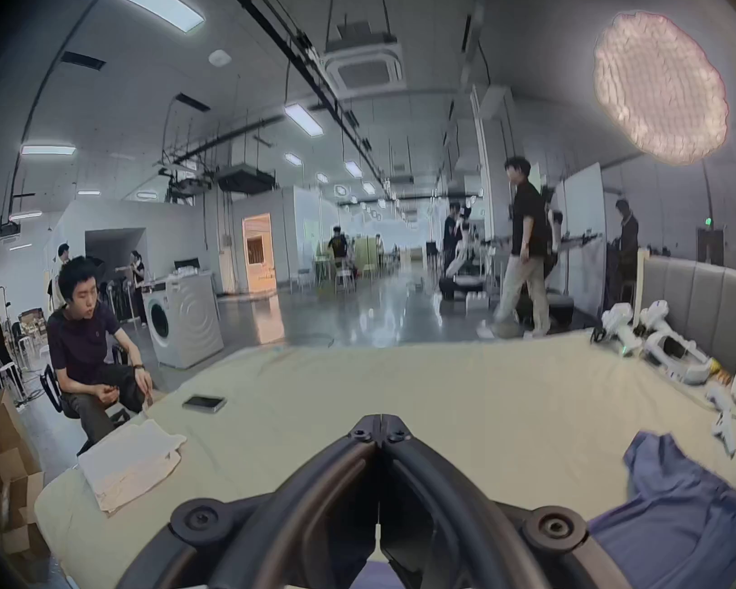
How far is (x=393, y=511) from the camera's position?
75 mm

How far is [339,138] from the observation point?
5.936m

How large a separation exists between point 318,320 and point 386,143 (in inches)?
230.46

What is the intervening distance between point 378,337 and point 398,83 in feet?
11.035

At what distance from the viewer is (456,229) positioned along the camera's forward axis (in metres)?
3.846

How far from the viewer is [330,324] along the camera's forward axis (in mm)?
3230

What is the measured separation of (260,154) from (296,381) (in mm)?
7300

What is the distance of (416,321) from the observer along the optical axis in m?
3.029

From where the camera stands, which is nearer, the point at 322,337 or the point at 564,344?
the point at 564,344

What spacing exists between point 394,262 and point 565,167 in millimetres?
5348

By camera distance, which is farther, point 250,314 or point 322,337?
point 250,314

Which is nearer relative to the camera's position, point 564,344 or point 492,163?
point 564,344

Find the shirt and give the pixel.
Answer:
[682,525]

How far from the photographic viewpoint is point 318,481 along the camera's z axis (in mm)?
61

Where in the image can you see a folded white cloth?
[134,465]

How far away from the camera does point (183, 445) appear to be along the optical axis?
17.00 inches

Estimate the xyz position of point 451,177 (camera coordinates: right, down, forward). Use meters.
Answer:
(2.215, -3.237, 6.322)

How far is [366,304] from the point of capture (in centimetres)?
425.6

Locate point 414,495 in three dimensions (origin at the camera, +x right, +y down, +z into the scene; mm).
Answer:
(14, 63, 64)
